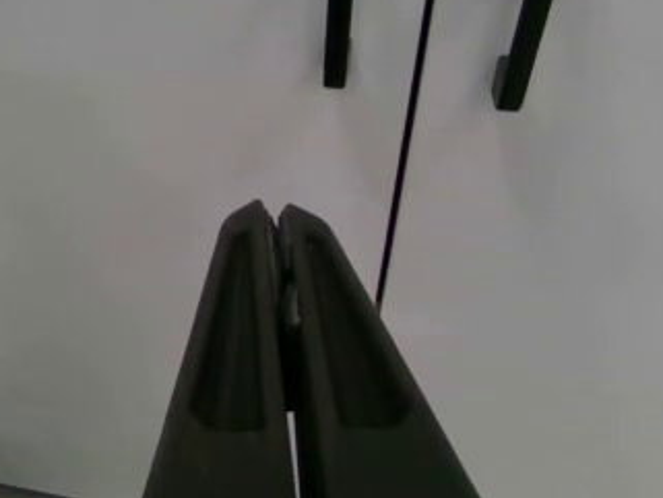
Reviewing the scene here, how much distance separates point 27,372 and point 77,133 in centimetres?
25.2

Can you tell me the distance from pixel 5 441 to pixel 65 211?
12.51 inches

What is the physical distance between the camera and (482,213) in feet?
1.217

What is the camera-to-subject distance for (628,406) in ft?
1.503

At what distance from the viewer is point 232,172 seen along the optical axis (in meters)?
0.369

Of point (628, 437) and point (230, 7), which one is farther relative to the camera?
point (628, 437)

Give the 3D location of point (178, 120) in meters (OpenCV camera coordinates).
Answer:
(-0.080, -0.067, 0.349)

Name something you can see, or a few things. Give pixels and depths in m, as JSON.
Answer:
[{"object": "white cabinet doors", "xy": [87, 118], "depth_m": 0.352}]

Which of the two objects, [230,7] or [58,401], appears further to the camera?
[58,401]

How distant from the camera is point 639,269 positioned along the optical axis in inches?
15.19

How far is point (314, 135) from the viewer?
0.348 meters

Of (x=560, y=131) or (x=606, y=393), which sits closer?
(x=560, y=131)

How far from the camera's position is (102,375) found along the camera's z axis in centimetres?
50.8

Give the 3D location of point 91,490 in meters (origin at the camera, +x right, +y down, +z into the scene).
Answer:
(-0.232, 0.236, 0.631)

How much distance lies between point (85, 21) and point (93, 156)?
3.20 inches

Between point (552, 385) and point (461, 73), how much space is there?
0.228 meters

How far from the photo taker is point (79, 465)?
607 millimetres

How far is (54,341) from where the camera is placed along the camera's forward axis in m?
0.488
